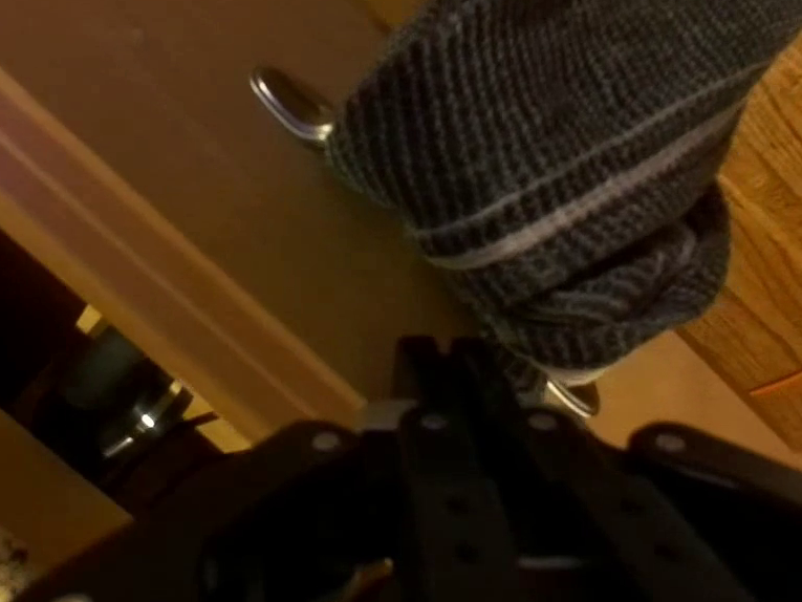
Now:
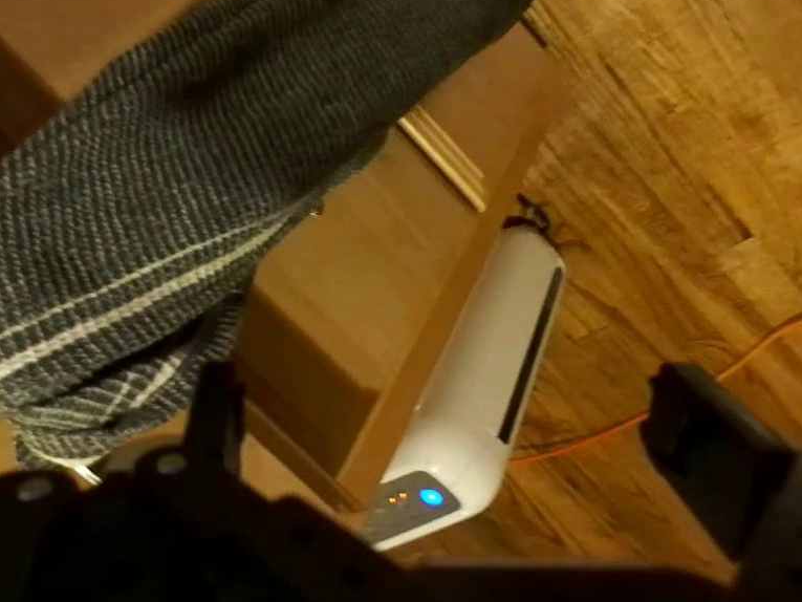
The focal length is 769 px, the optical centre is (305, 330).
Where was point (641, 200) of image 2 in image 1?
[758, 175]
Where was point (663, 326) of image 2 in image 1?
[776, 303]
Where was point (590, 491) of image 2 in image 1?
hidden
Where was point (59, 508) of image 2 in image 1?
on the gripper
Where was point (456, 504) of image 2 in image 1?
hidden
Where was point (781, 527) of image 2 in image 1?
on the gripper
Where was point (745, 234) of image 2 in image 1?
out of view
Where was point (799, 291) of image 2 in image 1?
out of view
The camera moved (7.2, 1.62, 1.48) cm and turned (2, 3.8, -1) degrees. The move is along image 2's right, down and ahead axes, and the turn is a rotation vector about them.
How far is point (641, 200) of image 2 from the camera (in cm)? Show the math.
Match in image 1: (758, 175)
Lens distortion: small
Without the rotation = (758, 175) rotated by (-2, -3.8, 1) degrees = (692, 215)
Disparity in x = 692 - 641 = 51 px
Pixels from centre = 692 - 305 = 387 px
Depth = (focal length * move right - pixels from centre * move ahead) / disparity = (769 * 7.2 - 387 * 1.48) / 51 = (5536.8 - 572.76) / 51 = 4964.04 / 51 = 97.3 cm
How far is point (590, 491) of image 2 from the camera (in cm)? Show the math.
Match in image 1: hidden, so can't triangulate
Depth: about 134.6 cm
